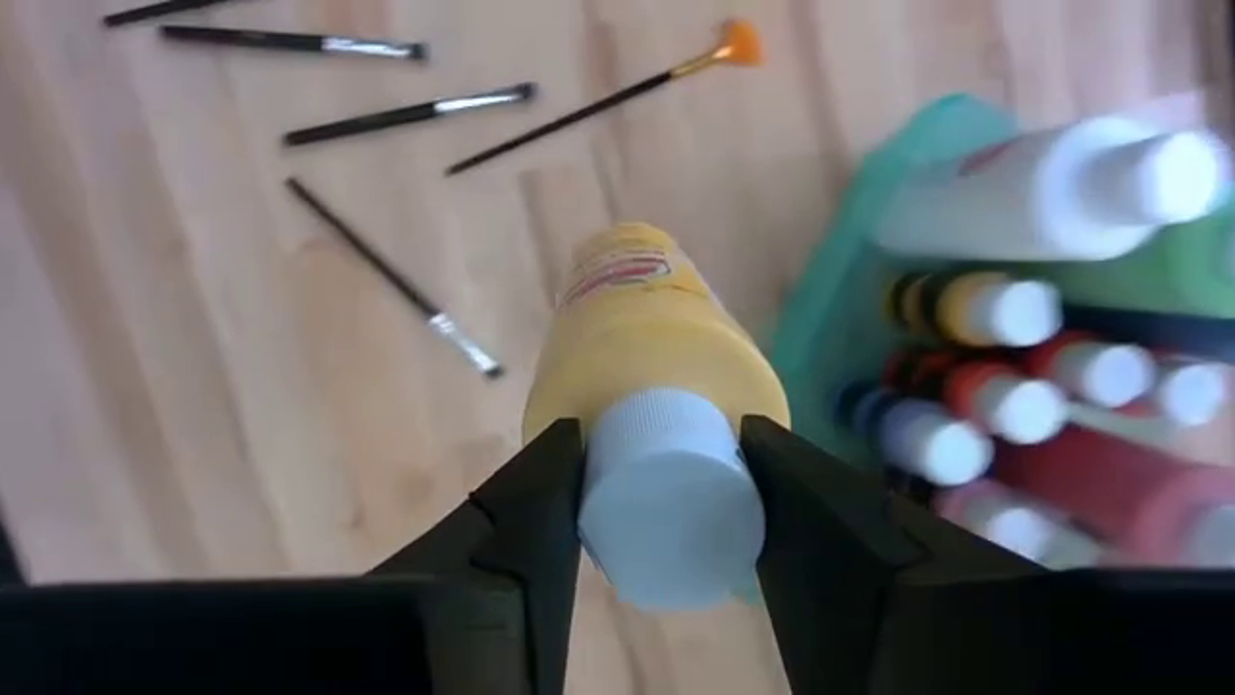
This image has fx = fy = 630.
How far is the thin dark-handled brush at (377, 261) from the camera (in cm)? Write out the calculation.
Actual size: about 15.0 cm
Edge pixels: (290, 178), (498, 377)
Apparent size = sqrt((498 - 290)^2 + (377 - 178)^2) = 288 px
Depth = focal length * actual size / apparent size = 630 * 15.0 / 288 = 32.8 cm
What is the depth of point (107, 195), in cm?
32.0
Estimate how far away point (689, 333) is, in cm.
10.7
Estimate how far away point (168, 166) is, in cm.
32.1
